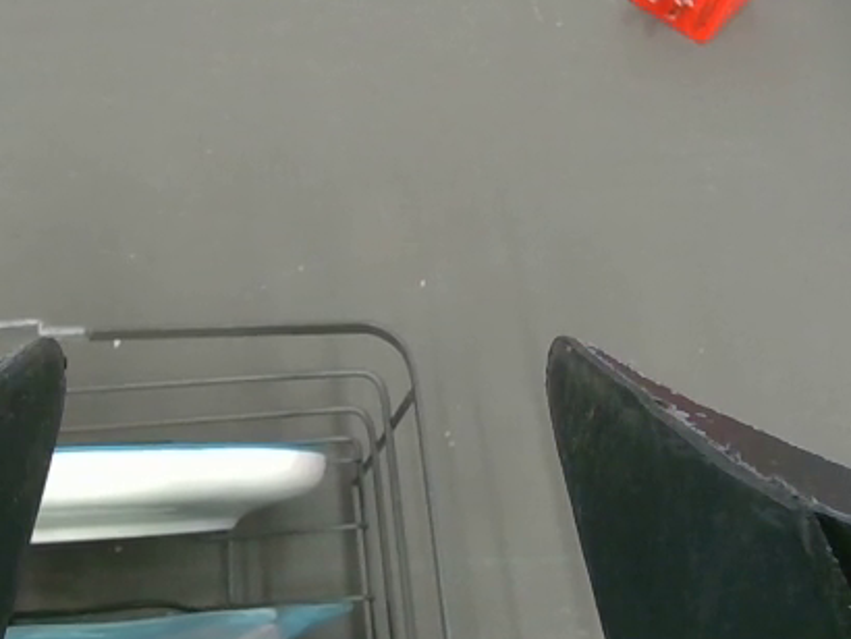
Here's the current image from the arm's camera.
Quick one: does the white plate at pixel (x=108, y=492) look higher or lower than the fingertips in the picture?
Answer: Lower.
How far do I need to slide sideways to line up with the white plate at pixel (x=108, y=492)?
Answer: Left: 5.2 cm.
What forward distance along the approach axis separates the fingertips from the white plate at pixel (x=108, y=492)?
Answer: 0.7 cm.
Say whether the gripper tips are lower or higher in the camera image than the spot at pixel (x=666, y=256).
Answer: Lower.
